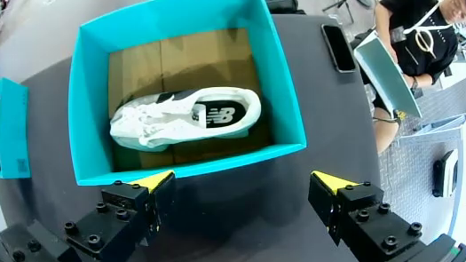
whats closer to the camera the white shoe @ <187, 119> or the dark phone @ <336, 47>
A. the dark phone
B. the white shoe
B.
